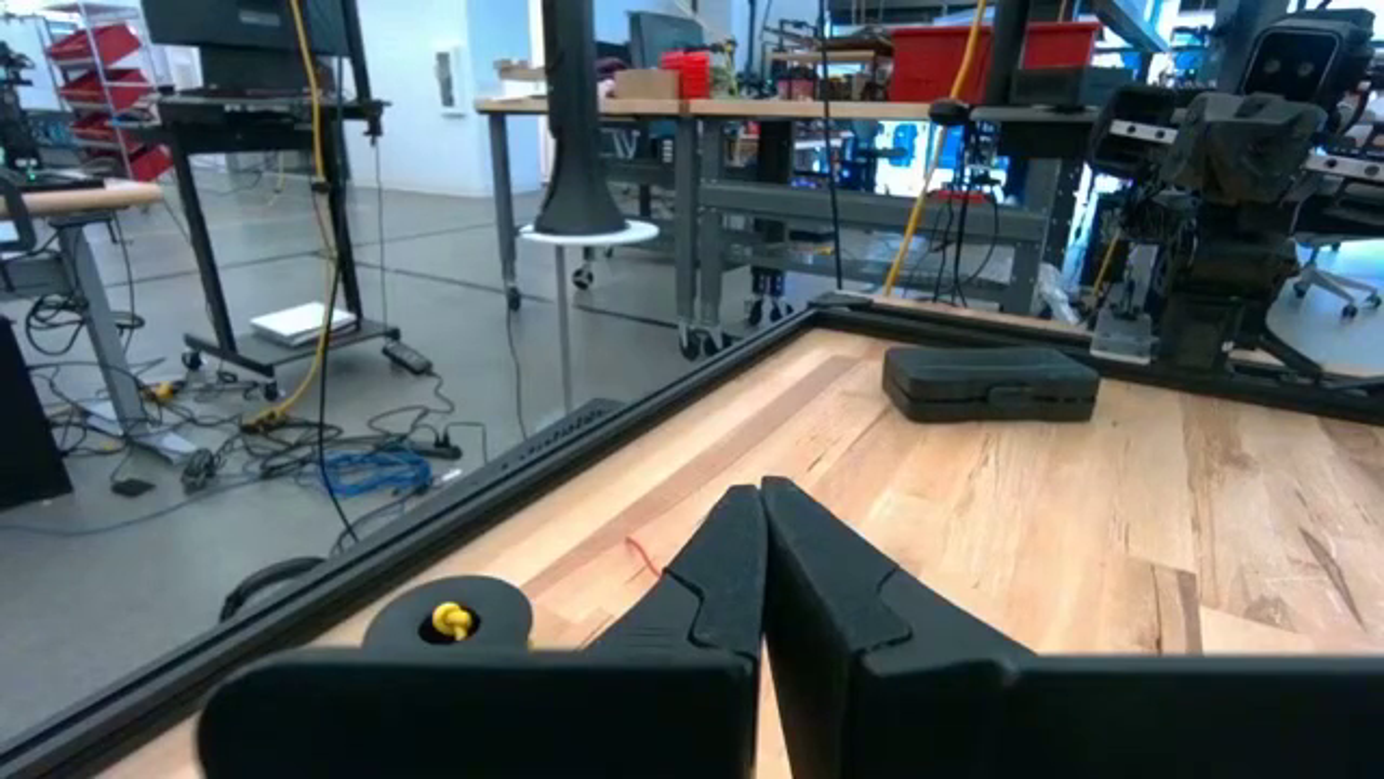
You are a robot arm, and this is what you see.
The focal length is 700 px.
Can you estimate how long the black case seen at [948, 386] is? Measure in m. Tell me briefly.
Around 0.167 metres, longest side.
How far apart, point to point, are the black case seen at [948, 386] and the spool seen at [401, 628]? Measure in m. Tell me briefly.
Looks like 0.431 metres.
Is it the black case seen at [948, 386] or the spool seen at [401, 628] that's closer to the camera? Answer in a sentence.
The spool sits closer.
